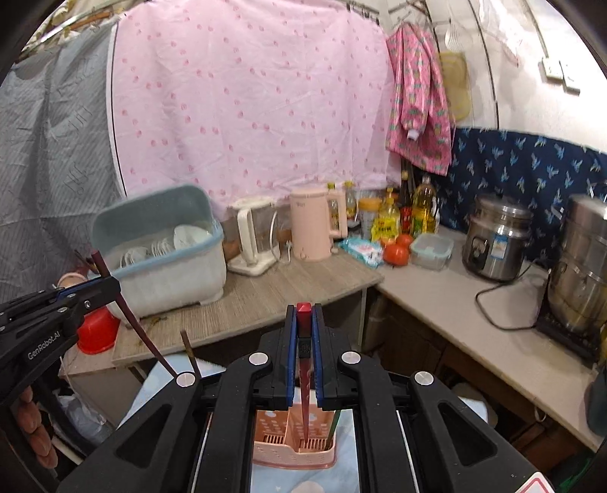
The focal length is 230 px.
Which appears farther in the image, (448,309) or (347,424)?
(448,309)

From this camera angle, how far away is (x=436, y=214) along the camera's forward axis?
0.922 metres

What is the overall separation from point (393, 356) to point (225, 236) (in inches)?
33.48

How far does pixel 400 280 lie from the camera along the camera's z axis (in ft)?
2.292

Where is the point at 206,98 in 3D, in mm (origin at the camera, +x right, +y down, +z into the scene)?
(-319, -506, 585)

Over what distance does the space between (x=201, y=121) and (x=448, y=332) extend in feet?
3.037

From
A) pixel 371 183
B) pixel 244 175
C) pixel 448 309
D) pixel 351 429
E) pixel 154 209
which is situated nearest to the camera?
pixel 351 429

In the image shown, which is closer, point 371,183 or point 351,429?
point 351,429

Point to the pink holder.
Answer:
(294,446)

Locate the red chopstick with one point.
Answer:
(304, 309)

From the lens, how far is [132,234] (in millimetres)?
636

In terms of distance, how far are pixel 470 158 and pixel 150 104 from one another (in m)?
1.256

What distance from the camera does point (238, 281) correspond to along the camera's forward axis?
716 mm

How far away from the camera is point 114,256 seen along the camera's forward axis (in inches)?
22.94

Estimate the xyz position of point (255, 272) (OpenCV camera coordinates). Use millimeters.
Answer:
(-157, 54, 729)

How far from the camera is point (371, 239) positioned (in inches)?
35.83

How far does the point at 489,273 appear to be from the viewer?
59.8 cm

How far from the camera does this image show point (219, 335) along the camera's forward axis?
504mm

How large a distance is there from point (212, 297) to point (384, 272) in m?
0.539

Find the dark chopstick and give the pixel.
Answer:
(132, 321)
